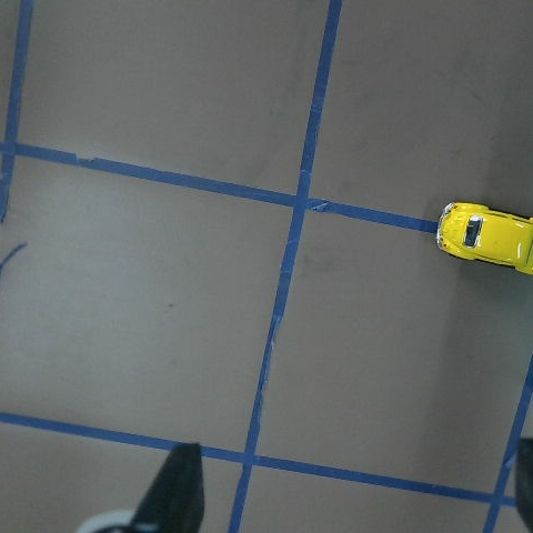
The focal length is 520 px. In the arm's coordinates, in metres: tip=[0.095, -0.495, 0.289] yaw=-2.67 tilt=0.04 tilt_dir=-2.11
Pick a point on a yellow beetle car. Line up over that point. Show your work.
Yellow beetle car: at (472, 232)
Spot straight below the gripper: (319, 302)
Gap right in the image: about 0.123 m
Gap up in the image: about 0.059 m
Image right, in the arm's axes = (cos(yaw), sin(yaw)) = (cos(-2.67), sin(-2.67)) = (-0.891, -0.454)
Image up, in the arm's axes = (-sin(yaw), cos(yaw)) = (0.454, -0.891)
Move = gap right * image right + gap up * image up = 0.123 * (-0.891, -0.454) + 0.059 * (0.454, -0.891) = (-0.083, -0.108) m
Target = tip + move = (0.095, -0.495) + (-0.083, -0.108) = (0.012, -0.603) m
Length of the move = sqrt((-0.083)^2 + (-0.108)^2) = 0.136 m
Already lined up (within 0.02 m)? 0.136 >= 0.02, so no
